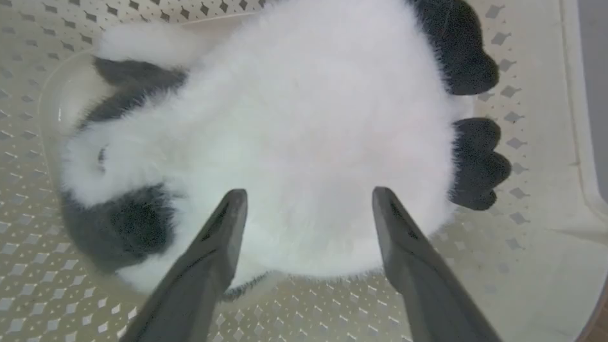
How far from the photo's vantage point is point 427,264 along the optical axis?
0.235 feet

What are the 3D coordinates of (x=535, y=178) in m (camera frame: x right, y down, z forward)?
(0.107, 0.003, 0.138)

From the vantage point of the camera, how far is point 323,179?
0.12 metres

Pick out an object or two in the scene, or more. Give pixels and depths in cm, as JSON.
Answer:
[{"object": "plush laundry", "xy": [307, 103], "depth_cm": 12.2}]

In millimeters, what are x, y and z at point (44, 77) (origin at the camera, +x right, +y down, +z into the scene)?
(-166, -60, 203)

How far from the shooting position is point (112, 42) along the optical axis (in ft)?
0.67

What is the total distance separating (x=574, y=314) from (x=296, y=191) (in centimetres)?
12.1

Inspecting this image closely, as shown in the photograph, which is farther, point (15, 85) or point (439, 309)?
point (15, 85)

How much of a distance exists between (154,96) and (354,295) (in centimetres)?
15.8

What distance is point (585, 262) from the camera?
11.7 centimetres

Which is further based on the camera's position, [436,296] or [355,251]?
[355,251]

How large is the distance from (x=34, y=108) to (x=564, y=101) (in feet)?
0.95

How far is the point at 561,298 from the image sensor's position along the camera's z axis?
4.77 inches

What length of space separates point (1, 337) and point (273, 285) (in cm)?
14.8

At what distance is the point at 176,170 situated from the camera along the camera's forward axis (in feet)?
0.44

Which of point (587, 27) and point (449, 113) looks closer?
point (449, 113)

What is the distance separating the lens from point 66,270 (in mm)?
201

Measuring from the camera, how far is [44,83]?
0.672 feet
